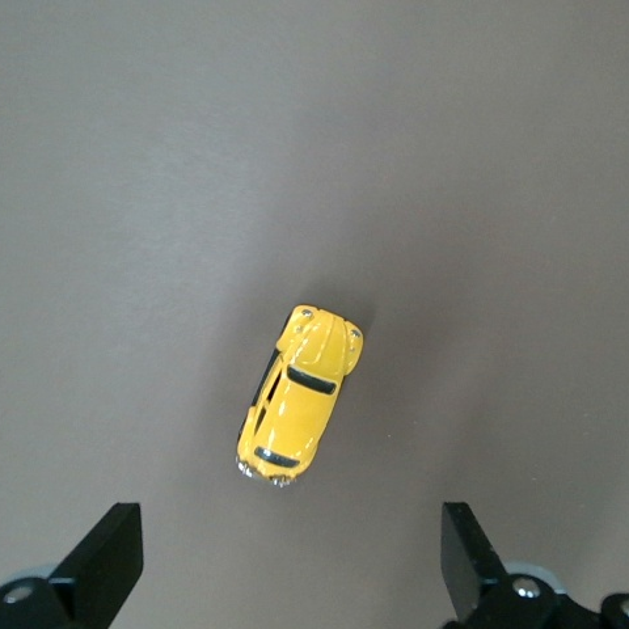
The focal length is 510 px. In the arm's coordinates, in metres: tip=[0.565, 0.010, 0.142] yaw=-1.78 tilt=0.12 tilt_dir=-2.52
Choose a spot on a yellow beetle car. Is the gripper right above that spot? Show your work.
Yellow beetle car: pixel (316, 354)
Spot straight below the gripper: (286, 395)
Offset right in the image ≈ 0.017 m
Offset up in the image ≈ 0.022 m
Image right, in the arm's axes = (cos(yaw), sin(yaw)) = (cos(-1.78), sin(-1.78)) = (-0.208, -0.978)
Image up, in the arm's axes = (-sin(yaw), cos(yaw)) = (0.978, -0.208)
Move = offset right × image right + offset up × image up = 0.017 × (-0.208, -0.978) + 0.022 × (0.978, -0.208) = (0.018, -0.021) m
Target = tip + move = (0.565, 0.010) + (0.018, -0.021) = (0.583, -0.011) m
Length of the move = √(0.018² + (-0.021)²) = 0.028 m
Lined up (within 0.02 m)? 0.028 ≥ 0.02, so no
